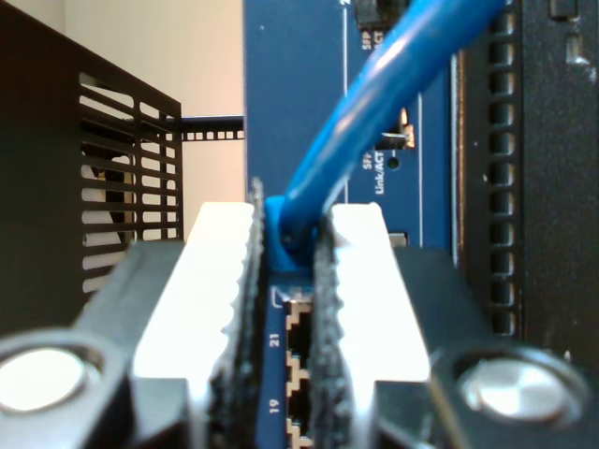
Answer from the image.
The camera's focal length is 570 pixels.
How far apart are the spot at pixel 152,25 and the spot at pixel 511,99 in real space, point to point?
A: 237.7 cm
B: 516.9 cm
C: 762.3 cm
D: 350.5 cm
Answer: A
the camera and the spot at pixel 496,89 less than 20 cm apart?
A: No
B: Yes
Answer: B
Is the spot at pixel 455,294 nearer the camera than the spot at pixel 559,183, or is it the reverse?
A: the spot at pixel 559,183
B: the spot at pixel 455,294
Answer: B
